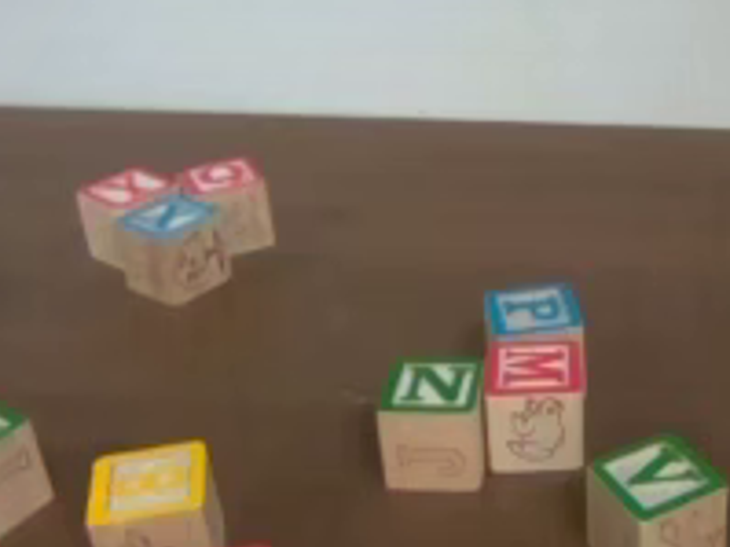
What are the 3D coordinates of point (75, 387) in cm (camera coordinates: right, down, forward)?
(-9.8, 4.0, 45.5)

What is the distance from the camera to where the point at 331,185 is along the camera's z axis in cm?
58.2

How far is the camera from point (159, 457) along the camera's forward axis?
36.2cm

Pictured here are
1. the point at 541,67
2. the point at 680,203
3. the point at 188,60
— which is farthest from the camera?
the point at 188,60

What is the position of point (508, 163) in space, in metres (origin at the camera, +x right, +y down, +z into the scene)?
(0.071, -0.054, 0.585)

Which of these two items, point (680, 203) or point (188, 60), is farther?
point (188, 60)

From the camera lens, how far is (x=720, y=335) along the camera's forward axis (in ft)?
1.427

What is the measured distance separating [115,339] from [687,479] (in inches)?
9.59

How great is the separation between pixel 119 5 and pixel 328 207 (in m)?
0.180

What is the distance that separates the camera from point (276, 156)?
61.8cm

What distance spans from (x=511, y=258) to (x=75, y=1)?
11.59 inches

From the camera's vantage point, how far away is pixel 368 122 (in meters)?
0.641

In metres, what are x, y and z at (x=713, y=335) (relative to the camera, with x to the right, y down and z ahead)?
(0.131, 0.024, 0.436)

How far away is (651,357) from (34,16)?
40.3cm

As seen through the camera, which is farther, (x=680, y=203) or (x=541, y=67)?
(x=541, y=67)

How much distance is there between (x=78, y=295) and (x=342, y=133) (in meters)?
0.177

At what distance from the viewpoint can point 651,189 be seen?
1.791 ft

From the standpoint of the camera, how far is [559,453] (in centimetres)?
37.6

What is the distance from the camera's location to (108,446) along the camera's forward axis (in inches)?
16.60

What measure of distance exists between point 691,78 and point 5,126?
1.183 ft

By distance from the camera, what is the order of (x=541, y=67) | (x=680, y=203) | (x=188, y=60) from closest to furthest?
(x=680, y=203)
(x=541, y=67)
(x=188, y=60)

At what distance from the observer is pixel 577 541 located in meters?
0.349
